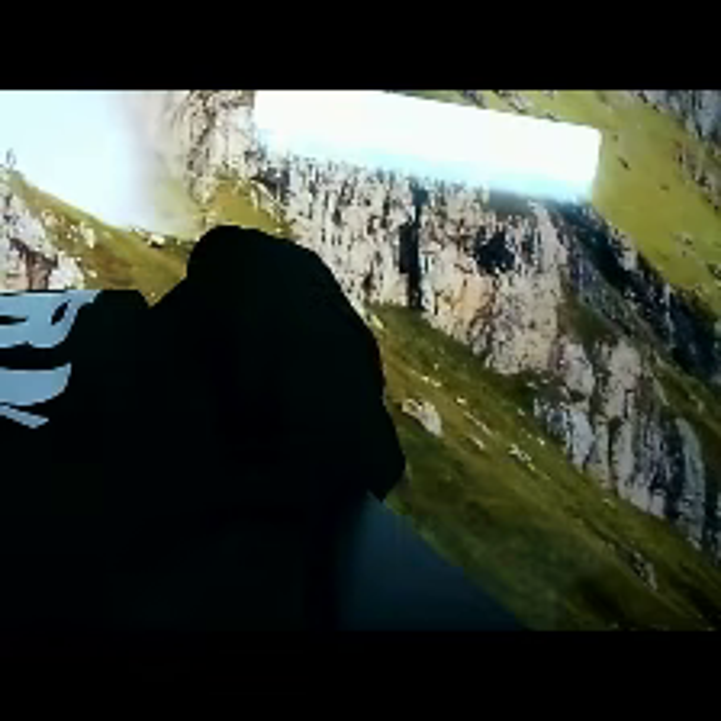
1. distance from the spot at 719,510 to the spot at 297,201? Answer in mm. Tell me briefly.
The spot at 297,201 lies at a distance from the spot at 719,510 of about 306 millimeters.
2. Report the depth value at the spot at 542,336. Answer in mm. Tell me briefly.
The spot at 542,336 has a depth from the camera of 428 millimeters.
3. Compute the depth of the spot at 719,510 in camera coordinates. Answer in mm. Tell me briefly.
The spot at 719,510 sits 439 millimeters from the camera.
